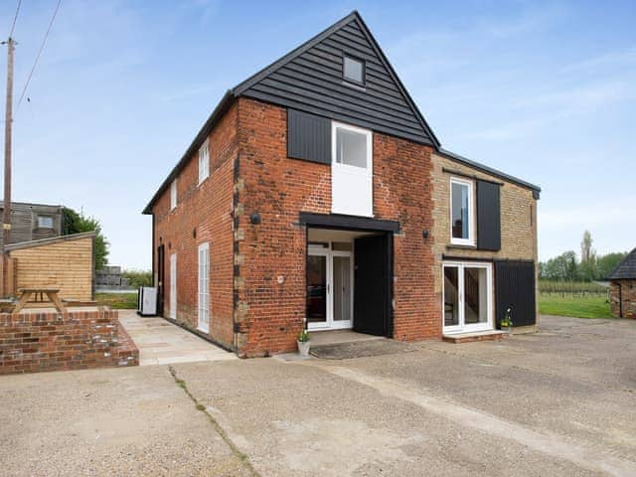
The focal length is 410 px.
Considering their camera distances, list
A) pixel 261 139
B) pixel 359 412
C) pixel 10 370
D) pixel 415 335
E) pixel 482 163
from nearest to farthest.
pixel 359 412
pixel 10 370
pixel 261 139
pixel 415 335
pixel 482 163

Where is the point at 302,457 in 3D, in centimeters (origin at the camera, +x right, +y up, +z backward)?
(-13, -180, -339)

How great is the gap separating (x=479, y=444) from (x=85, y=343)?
580 cm

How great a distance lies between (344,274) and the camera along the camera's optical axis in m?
11.4

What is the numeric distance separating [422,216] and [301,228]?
360 cm

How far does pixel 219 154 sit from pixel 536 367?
25.0ft

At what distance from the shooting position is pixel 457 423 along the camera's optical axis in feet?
14.1

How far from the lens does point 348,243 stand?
1141cm

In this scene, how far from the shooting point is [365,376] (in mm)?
6418

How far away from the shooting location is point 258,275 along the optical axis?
7828 millimetres

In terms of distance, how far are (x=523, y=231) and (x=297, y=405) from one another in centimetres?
1098

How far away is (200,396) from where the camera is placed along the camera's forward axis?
16.9 ft

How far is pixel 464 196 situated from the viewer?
11.7m

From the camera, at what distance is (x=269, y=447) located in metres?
3.56

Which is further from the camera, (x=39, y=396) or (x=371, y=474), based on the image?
(x=39, y=396)

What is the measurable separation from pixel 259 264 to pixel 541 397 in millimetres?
4972

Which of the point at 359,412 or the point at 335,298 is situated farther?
the point at 335,298

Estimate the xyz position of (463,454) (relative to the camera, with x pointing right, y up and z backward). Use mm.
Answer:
(1235, -1834, -3504)

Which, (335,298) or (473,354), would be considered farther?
(335,298)

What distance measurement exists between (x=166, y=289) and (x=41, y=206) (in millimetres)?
19253

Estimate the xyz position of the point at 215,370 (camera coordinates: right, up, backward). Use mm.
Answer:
(-1645, -2106, -6605)

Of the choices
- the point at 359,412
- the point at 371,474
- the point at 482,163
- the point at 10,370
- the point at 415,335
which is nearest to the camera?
the point at 371,474

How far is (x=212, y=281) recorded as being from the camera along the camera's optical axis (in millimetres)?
9328
